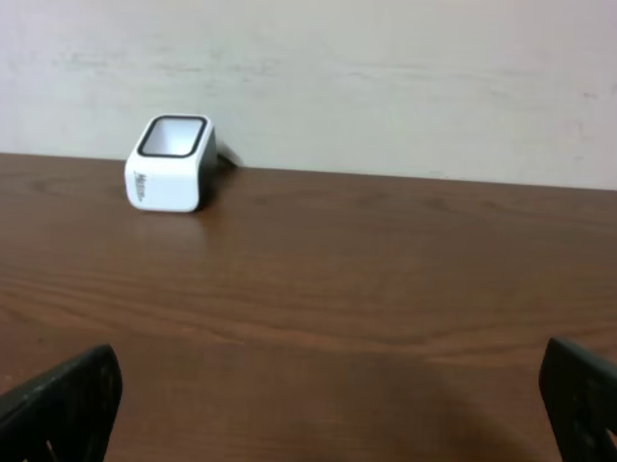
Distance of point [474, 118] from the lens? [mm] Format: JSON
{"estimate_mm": 545}
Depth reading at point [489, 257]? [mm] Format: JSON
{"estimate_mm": 427}
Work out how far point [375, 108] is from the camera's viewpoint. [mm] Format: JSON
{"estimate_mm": 557}
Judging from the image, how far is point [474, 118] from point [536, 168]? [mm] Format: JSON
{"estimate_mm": 117}
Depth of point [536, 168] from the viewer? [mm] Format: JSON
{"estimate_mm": 568}
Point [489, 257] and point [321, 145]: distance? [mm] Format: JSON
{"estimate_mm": 281}
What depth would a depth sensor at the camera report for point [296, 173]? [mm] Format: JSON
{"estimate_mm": 604}
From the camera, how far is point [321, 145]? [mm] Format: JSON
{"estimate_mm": 595}
